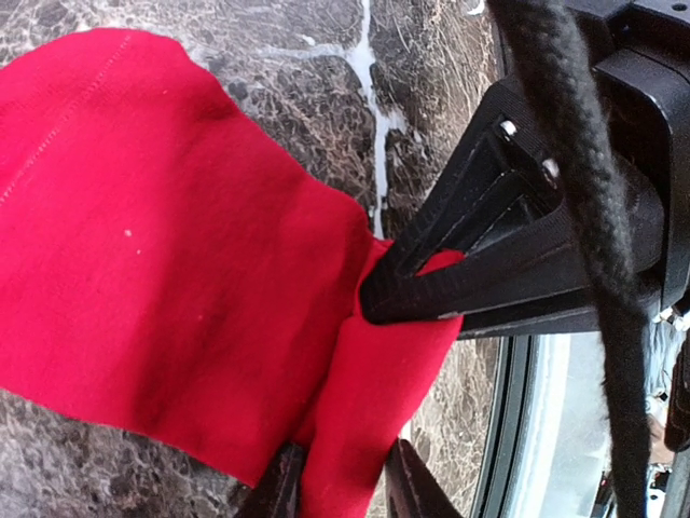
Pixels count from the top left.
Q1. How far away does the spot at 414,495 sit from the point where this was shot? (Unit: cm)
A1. 6.1

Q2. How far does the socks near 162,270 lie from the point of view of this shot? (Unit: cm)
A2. 7.4

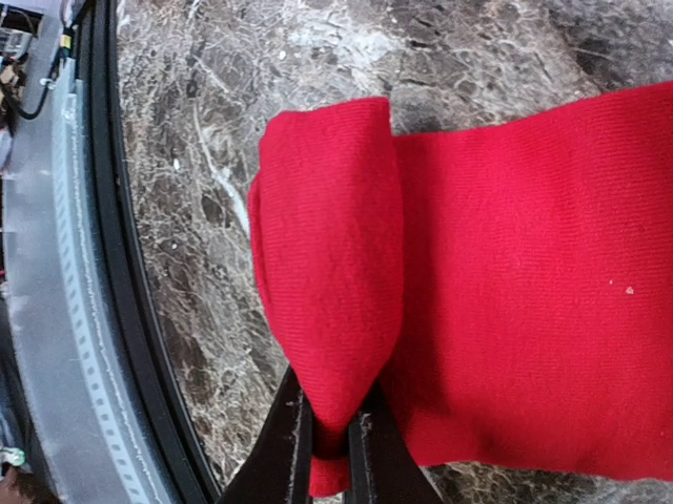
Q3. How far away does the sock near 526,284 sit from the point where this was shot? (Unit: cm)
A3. 6.2

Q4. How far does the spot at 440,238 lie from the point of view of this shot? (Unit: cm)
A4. 7.3

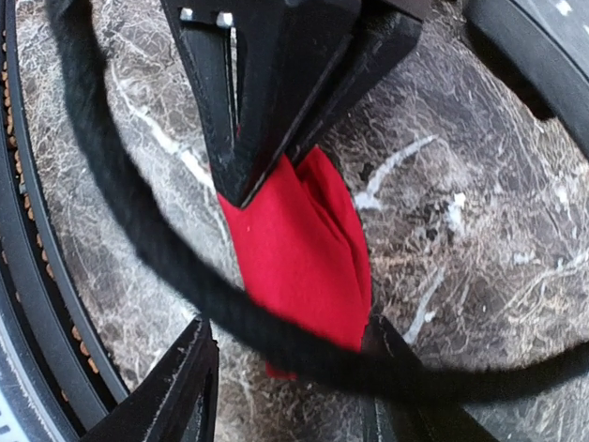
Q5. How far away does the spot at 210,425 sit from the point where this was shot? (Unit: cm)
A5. 6.9

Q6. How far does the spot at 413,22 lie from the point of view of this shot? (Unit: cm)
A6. 7.1

